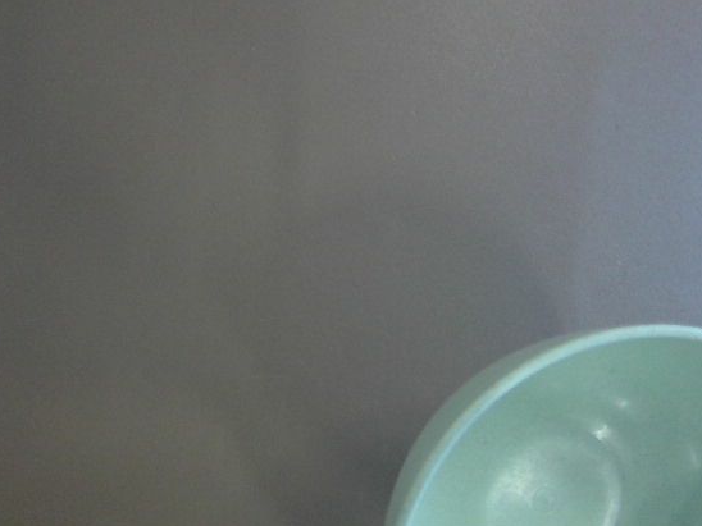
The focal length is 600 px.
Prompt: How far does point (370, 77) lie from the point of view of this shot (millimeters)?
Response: 236 mm.

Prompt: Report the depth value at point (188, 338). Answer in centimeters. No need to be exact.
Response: 22 cm.

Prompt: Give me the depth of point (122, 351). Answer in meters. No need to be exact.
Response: 0.21 m.

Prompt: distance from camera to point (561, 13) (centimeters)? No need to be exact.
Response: 25 cm.

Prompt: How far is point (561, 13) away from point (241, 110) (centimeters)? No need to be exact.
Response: 14 cm.

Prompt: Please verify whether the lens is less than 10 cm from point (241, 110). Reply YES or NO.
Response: NO.

